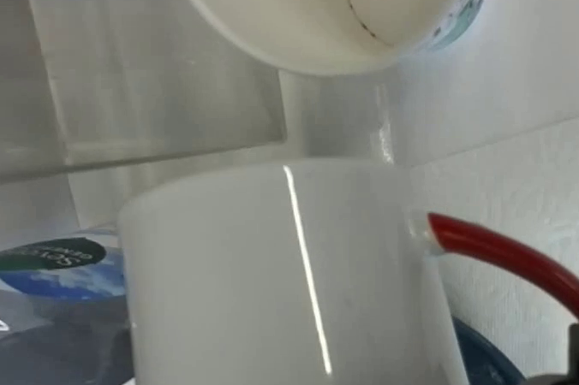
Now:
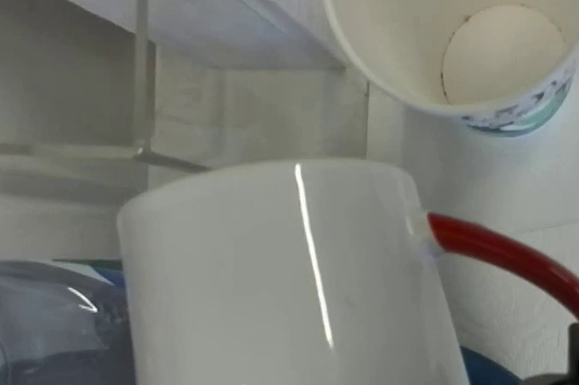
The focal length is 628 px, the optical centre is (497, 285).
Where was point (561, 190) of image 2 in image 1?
[492, 103]
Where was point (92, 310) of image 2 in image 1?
[2, 320]
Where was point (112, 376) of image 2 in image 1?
[40, 380]
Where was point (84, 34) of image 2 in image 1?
out of view
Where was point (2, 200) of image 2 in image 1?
out of view
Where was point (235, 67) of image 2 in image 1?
out of view
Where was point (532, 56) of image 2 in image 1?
out of view
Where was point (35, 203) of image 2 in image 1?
out of view
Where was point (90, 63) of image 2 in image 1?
out of view
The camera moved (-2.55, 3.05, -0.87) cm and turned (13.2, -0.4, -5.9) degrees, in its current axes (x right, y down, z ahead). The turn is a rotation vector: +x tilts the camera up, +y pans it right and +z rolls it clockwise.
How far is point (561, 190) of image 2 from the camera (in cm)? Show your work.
Match in image 1: (492, 103)
Lens distortion: small
Without the rotation = (492, 103) rotated by (-13.2, 0.4, 5.9) degrees = (507, 253)
Parallax in y = 253 - 190 = 63 px
Pixels from centre = 253 - 285 = -32 px
Depth = (focal length * move down - pixels from centre * move ahead) / parallax = (628 * 3.05 - (-32) * (-0.87)) / 63 = (1915.4 - 27.84) / 63 = 1887.56 / 63 = 30.0 cm
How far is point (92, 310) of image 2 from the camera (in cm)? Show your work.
Match in image 1: (2, 320)
Lens distortion: small
Without the rotation = (2, 320) rotated by (-13.2, 0.4, 5.9) degrees = (-15, 415)
Parallax in x = -15 - 92 = -107 px
Pixels from centre = -15 - 497 = -512 px
Depth = (focal length * move right - pixels from centre * move ahead) / parallax = (628 * (-2.55) - (-512) * (-0.87)) / (-107) = (-1601.4 - 445.44) / (-107) = -2046.84 / (-107) = 19.1 cm
